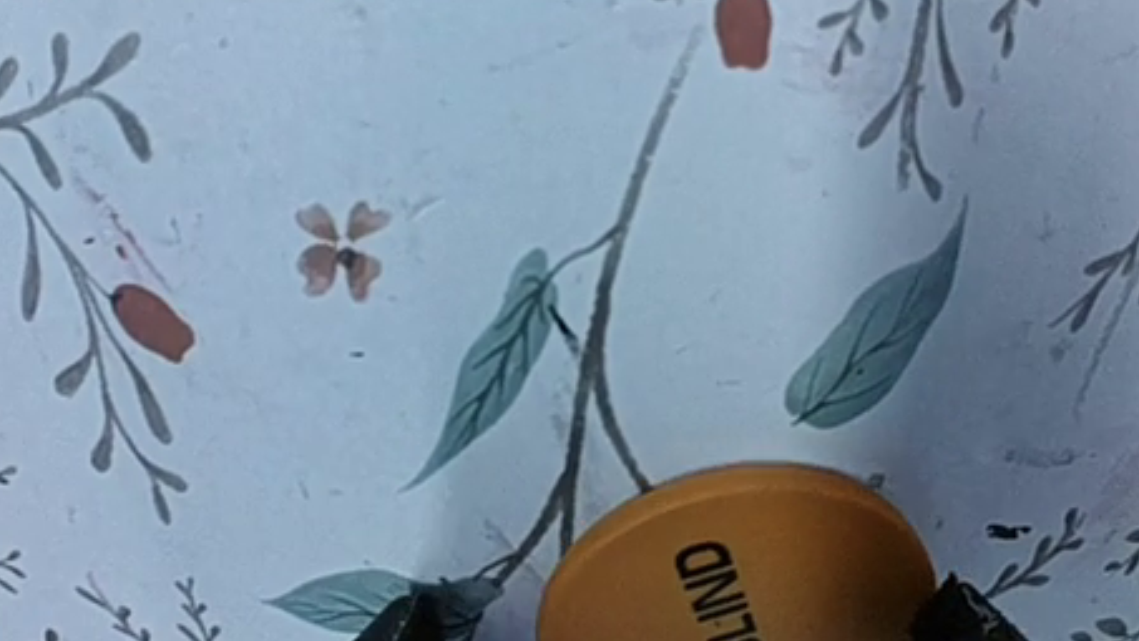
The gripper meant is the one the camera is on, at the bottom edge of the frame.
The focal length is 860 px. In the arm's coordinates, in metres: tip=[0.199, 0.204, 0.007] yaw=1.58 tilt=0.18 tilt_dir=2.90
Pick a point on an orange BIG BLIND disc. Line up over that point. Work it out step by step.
Orange BIG BLIND disc: pixel (725, 624)
Where the gripper would land: (681, 636)
Gap right in the image: about 0.005 m
Gap up in the image: about 0.003 m
Image right, in the arm's axes = (cos(yaw), sin(yaw)) = (cos(1.58), sin(1.58)) = (-0.009, 1.000)
Image up, in the arm's axes = (-sin(yaw), cos(yaw)) = (-1.000, -0.009)
Move = gap right * image right + gap up * image up = 0.005 * (-0.009, 1.000) + 0.003 * (-1.000, -0.009) = (-0.003, 0.005) m
Target = tip + move = (0.199, 0.204) + (-0.003, 0.005) = (0.196, 0.209) m
Length of the move = sqrt((-0.003)^2 + 0.005^2) = 0.006 m
Lined up already (within 0.02 m)? 0.006 < 0.02, so yes
